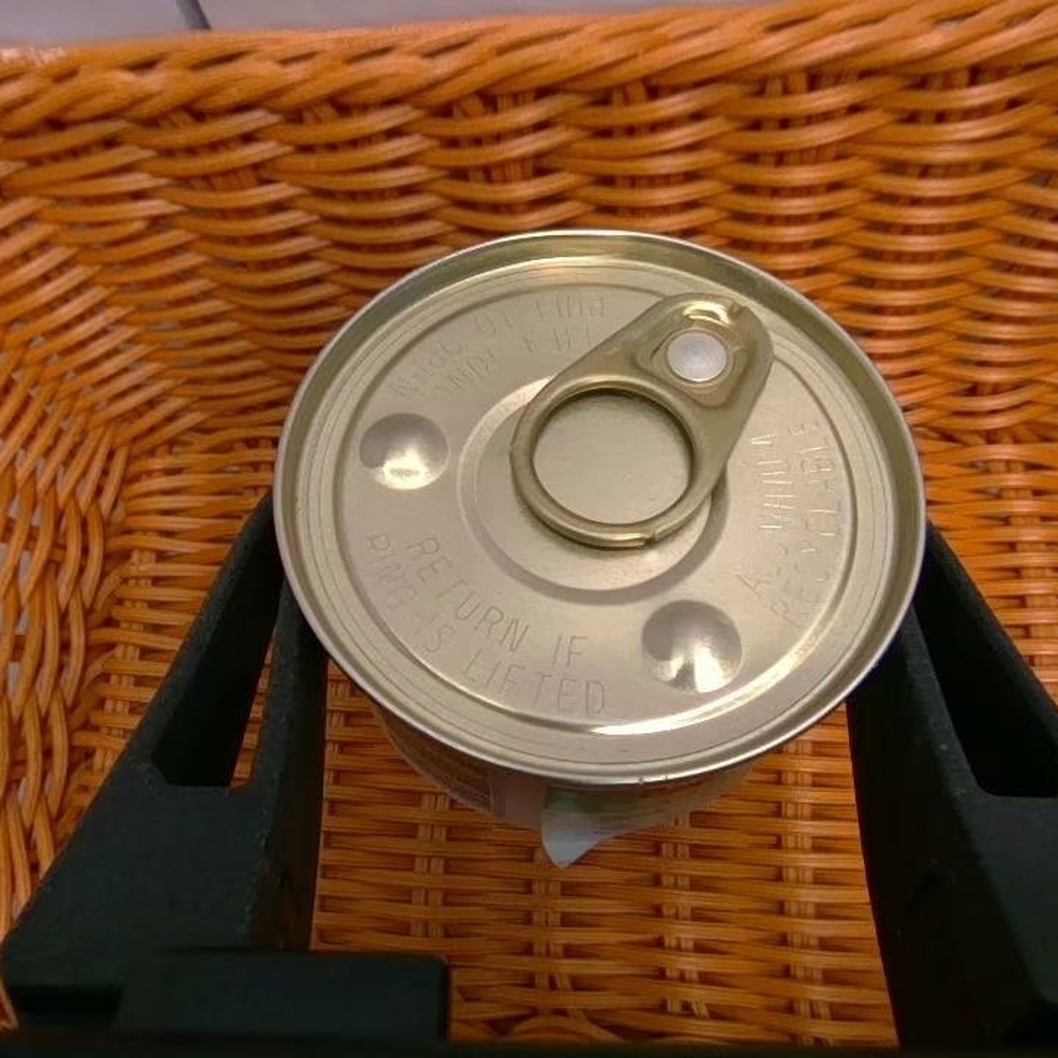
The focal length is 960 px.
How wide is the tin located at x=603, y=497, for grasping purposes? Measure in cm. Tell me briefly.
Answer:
The true width of the tin located at x=603, y=497 is 6.5 centimeters.
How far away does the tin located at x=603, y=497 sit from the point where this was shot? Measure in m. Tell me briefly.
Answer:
The tin located at x=603, y=497 appears at a camera distance of 0.095 meters.
